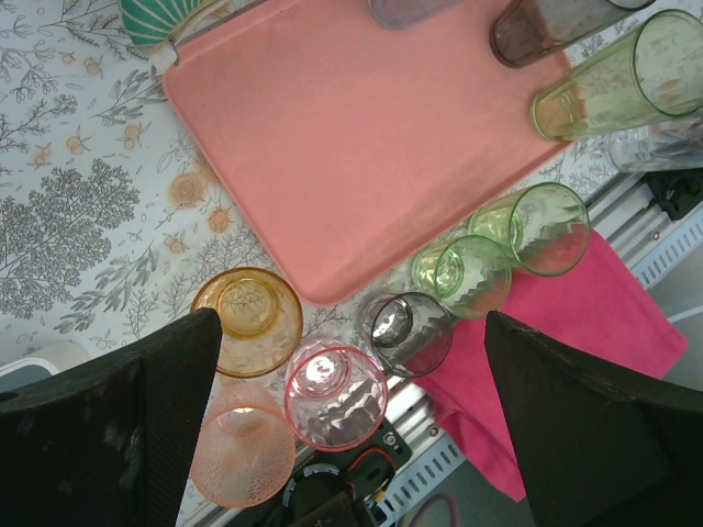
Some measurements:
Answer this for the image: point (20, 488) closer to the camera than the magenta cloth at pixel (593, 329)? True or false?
True
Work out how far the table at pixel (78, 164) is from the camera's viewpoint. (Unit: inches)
14.5 inches
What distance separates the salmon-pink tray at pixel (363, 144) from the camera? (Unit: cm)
42.1 centimetres
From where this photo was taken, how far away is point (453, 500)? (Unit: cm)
46.4 centimetres
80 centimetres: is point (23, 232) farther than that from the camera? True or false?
False
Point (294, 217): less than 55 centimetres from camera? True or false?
True
